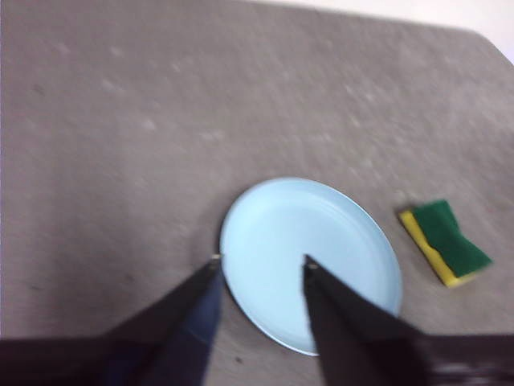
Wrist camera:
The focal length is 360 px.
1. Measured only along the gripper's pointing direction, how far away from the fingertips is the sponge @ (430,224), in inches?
Looks like 12.3 in.
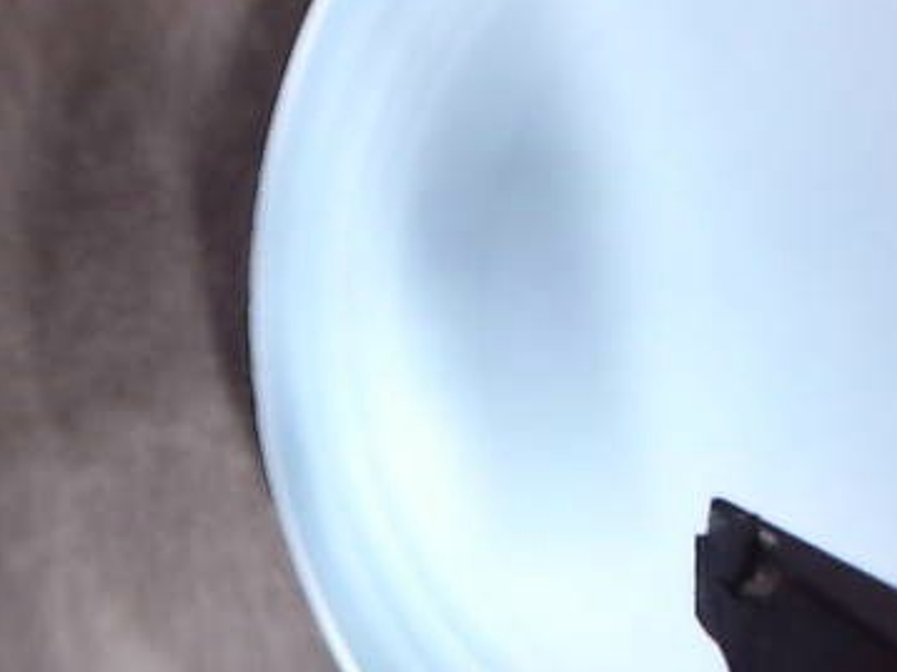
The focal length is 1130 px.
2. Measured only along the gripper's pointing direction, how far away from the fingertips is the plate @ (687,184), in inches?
Looks like 2.9 in.
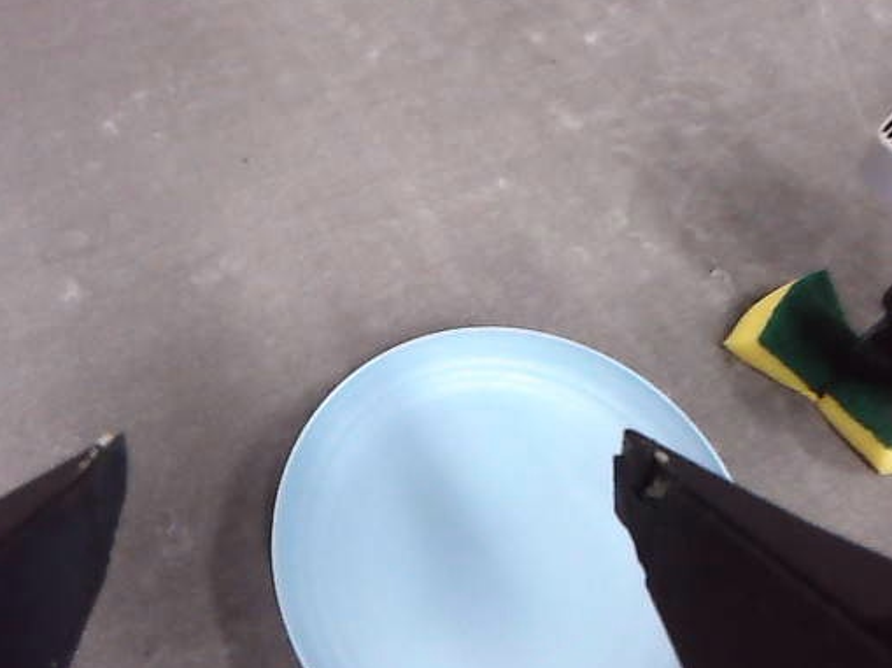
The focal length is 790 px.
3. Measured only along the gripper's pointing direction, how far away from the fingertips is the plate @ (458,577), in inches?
Looks like 6.5 in.
